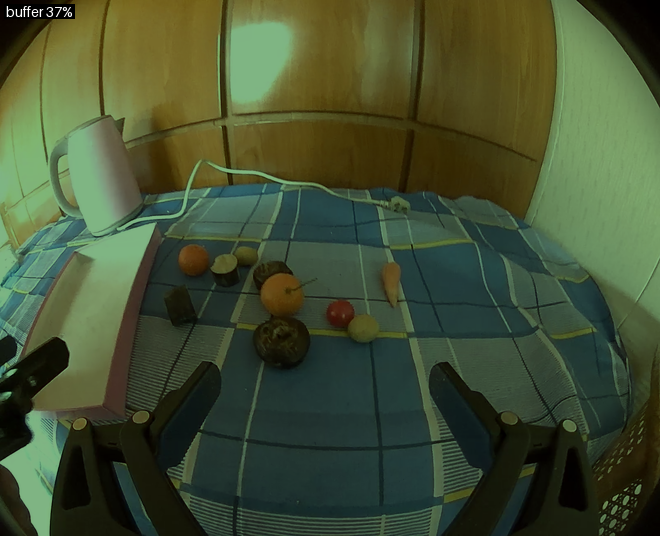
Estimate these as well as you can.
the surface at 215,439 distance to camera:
5.7 inches
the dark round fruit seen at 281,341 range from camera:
7.7 inches
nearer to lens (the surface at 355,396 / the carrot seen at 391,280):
The surface at 355,396
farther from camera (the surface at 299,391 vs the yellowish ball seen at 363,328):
The yellowish ball seen at 363,328
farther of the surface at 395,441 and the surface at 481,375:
The surface at 481,375
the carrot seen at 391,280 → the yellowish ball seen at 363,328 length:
3.3 inches
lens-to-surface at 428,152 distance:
18.0 inches
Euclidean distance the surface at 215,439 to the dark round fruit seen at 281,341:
3.7 inches
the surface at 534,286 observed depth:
10.3 inches
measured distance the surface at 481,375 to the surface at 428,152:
18.3 inches
